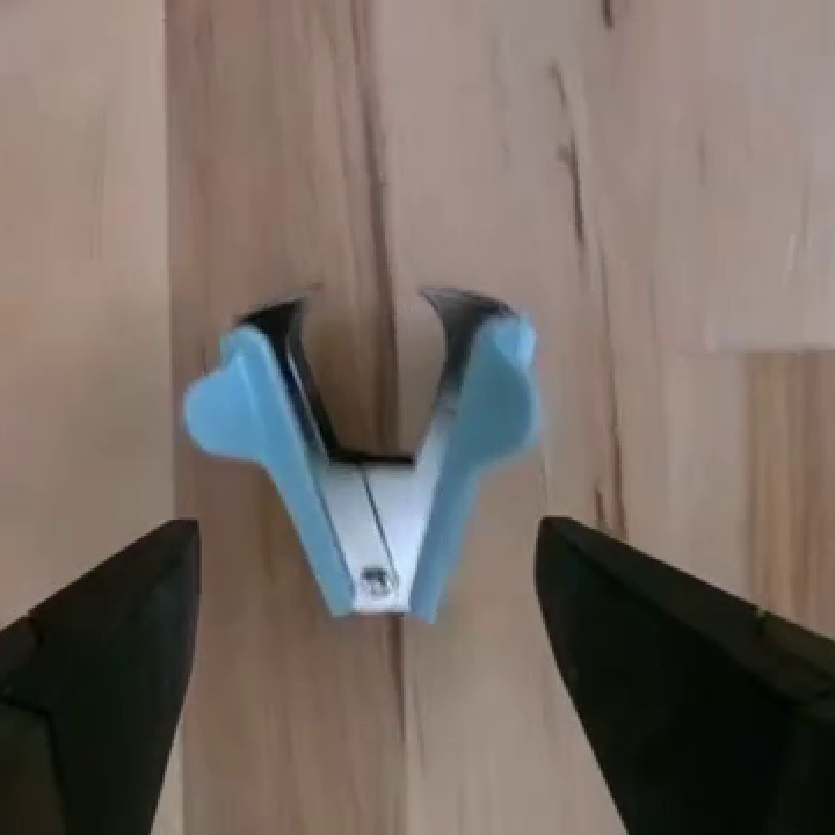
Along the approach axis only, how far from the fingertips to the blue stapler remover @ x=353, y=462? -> 2cm
